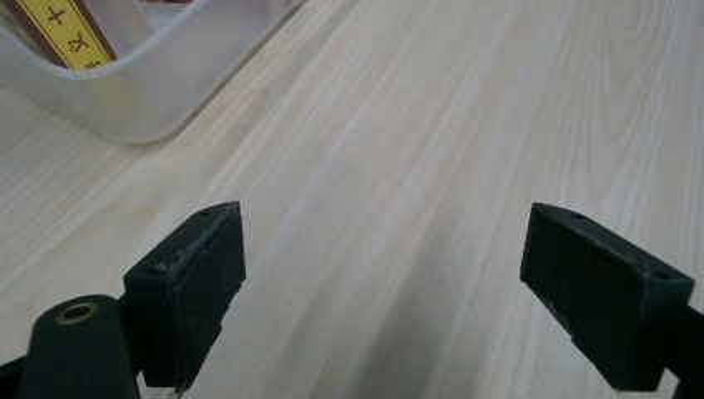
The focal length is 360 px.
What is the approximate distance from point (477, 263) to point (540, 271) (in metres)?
0.056

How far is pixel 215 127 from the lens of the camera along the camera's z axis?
0.176 metres

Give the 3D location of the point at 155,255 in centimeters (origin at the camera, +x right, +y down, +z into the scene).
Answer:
(-3.7, 1.0, 6.8)

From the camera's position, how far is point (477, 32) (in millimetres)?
215

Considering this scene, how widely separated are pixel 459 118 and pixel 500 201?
0.049m

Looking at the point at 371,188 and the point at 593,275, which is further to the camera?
the point at 371,188

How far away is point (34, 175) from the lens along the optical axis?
16.0 cm

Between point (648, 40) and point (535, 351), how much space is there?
20.5 cm

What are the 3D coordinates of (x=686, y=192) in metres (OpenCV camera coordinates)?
(0.154, -0.004, 0.165)

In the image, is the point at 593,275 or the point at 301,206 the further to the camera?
the point at 301,206

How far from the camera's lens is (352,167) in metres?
0.167

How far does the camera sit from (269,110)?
0.595 ft

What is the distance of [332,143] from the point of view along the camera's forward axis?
0.173 metres

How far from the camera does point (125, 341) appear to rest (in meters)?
0.053

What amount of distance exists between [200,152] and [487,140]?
138mm

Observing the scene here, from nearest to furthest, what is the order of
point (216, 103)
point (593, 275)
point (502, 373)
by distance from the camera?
point (593, 275) < point (502, 373) < point (216, 103)

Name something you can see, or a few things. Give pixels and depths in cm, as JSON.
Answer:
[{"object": "container", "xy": [150, 92], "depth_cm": 14.2}]

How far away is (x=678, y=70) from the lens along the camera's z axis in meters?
0.203
